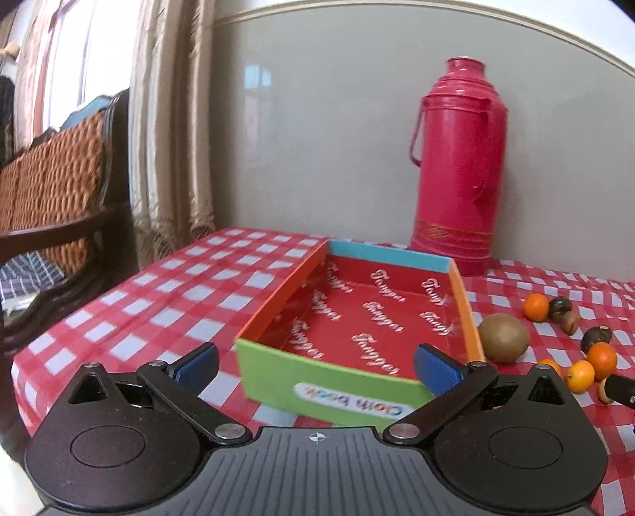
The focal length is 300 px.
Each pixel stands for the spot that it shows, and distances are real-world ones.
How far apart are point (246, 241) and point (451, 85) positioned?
1.529 feet

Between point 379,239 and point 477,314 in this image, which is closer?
point 477,314

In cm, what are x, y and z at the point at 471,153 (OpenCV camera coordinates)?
(22.7, -17.8, 36.9)

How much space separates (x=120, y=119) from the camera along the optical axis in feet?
1.892

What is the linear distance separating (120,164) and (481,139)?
81.5 centimetres

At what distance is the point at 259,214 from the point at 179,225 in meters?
0.195

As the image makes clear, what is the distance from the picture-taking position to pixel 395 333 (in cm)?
30.4

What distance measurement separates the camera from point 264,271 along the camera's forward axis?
1.446 feet

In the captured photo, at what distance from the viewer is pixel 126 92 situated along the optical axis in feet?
1.832

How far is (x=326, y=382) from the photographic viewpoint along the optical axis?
0.580ft

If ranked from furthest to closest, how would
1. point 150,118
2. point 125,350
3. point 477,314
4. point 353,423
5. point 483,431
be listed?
point 150,118 > point 477,314 > point 125,350 > point 353,423 > point 483,431

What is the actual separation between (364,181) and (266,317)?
0.446m

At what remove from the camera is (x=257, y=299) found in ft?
1.183

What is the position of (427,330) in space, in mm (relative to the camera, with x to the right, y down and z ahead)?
(122, 62, 309)

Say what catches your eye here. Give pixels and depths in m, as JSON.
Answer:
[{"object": "box", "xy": [341, 381], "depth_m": 0.173}]

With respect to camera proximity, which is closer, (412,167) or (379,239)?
(412,167)

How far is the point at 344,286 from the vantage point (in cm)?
40.1

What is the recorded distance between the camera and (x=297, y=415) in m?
0.202
